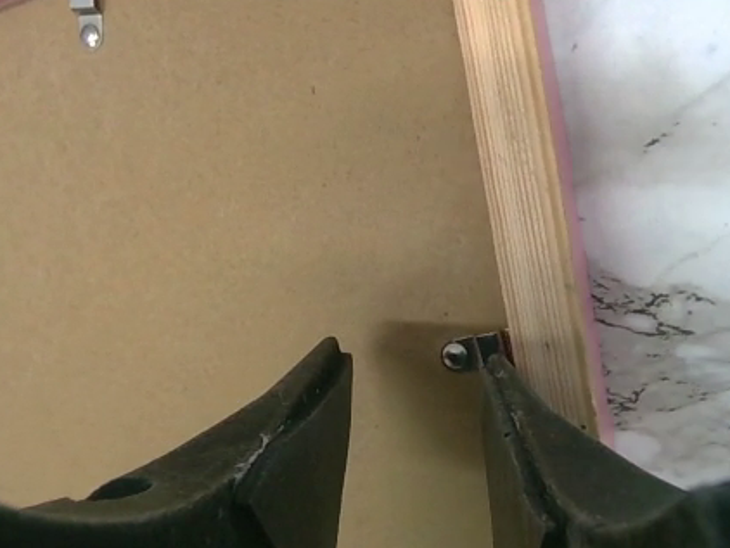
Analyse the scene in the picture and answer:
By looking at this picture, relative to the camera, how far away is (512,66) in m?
0.13

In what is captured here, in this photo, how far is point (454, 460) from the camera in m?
0.16

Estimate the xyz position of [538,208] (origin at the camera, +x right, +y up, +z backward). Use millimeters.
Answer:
(35, 13, -135)

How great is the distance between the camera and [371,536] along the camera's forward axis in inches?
6.84

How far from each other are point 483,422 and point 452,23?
8.7cm

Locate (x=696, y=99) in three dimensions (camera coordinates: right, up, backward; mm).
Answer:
(69, 37, -136)

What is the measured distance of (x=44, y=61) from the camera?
0.635 ft

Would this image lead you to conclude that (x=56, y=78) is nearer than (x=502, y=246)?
No

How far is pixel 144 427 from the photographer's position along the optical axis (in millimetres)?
195

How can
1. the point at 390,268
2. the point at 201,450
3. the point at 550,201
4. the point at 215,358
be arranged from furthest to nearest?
the point at 215,358 > the point at 390,268 > the point at 550,201 > the point at 201,450

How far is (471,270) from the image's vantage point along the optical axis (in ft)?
0.50

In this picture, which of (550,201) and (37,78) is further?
(37,78)

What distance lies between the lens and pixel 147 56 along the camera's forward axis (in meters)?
0.18

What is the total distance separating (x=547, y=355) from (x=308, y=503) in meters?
0.06

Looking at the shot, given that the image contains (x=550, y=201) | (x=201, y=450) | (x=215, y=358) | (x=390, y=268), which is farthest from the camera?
(x=215, y=358)

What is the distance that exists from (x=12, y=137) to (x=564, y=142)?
15.3cm

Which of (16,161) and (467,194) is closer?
(467,194)

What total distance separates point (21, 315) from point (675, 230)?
0.18 metres

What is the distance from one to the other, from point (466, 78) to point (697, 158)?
0.05 metres

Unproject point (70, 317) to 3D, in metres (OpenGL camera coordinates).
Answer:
(-0.083, -0.012, -0.201)

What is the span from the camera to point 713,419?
14.1 cm

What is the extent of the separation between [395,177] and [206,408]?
81mm

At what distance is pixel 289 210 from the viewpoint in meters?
0.17
